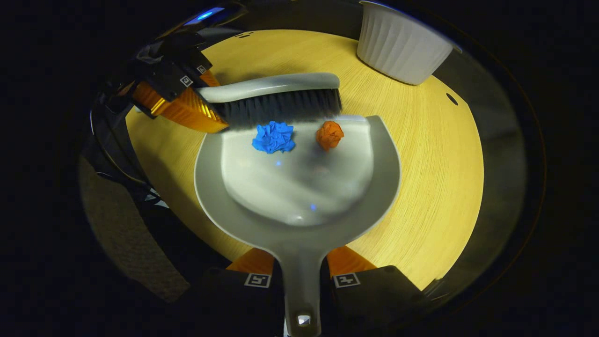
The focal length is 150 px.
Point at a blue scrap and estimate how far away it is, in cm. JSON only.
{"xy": [273, 141], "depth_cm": 16.3}
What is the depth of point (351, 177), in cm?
16.1
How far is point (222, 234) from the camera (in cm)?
15.7
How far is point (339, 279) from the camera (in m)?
0.063
